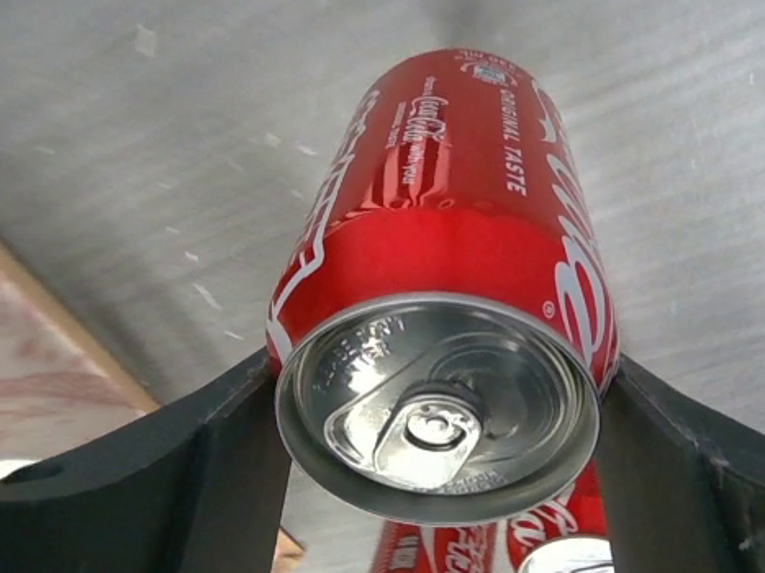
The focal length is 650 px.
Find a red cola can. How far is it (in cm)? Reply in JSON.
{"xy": [444, 328], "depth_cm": 10.2}
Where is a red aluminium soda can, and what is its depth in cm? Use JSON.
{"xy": [561, 557], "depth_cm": 25.3}
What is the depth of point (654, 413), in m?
0.10
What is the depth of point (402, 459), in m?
0.11
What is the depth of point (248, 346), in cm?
37.2
